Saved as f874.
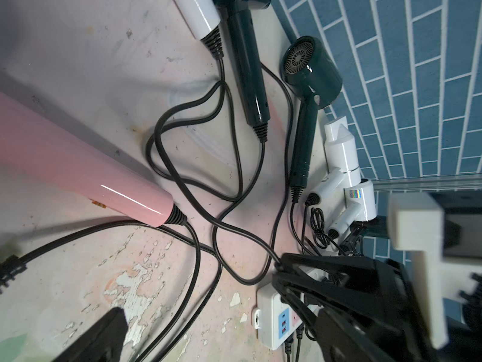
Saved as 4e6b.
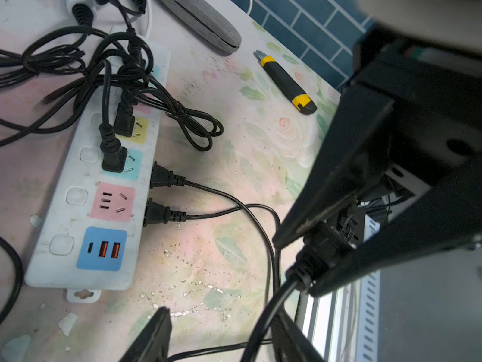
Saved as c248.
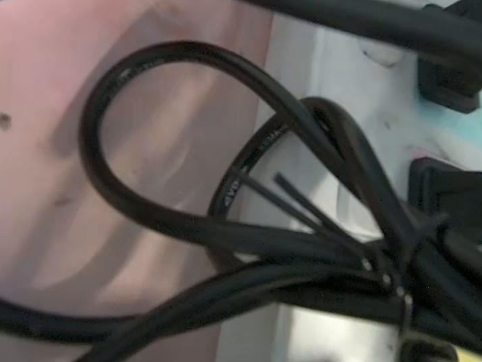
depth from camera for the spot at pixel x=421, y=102 I'd estimate 11.9 cm.
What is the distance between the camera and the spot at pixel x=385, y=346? About 10.1 cm from the camera.
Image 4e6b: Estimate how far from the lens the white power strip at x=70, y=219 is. Looks like 16.0 cm.
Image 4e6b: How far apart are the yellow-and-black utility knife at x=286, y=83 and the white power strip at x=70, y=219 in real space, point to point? ~40.5 cm
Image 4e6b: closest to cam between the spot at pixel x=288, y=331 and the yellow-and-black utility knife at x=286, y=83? It's the spot at pixel x=288, y=331.
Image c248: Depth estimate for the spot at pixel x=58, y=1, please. That's 9.9 cm.
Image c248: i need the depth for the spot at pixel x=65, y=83 The spot at pixel x=65, y=83 sits about 9.9 cm away.
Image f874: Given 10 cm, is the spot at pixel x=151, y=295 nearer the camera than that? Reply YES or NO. NO
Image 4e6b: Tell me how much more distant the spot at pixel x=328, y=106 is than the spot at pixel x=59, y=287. 34.5 cm more distance.
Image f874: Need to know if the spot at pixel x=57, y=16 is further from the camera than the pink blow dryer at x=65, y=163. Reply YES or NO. YES
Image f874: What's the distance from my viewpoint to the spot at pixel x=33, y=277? The spot at pixel x=33, y=277 sits about 12.1 cm away.
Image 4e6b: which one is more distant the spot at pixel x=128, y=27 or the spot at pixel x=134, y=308 The spot at pixel x=128, y=27, by depth.
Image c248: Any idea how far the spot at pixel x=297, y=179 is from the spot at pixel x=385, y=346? I'd say 3.9 cm.
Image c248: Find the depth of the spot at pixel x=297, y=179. Around 9.8 cm.
